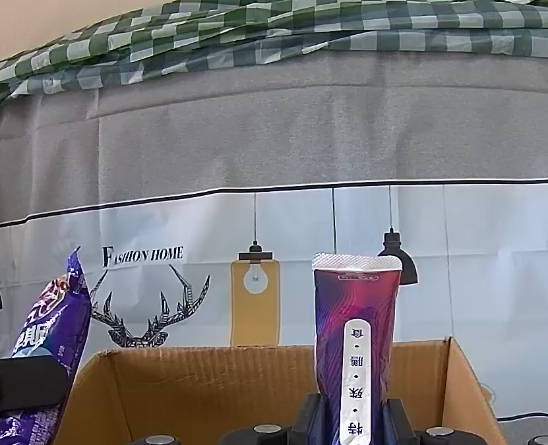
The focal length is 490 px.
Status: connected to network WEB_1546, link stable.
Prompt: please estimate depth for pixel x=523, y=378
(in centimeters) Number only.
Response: 47.1

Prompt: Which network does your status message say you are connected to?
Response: WEB_1546

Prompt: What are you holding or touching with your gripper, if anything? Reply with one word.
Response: Packet

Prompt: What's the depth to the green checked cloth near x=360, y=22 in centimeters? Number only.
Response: 58.9

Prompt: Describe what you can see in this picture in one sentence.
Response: An open cardboard box stands in front of a grey and pale blue cloth printed with antlers and hanging lamps, with shiny purple packaging in the foreground and a green checked cloth along the top.

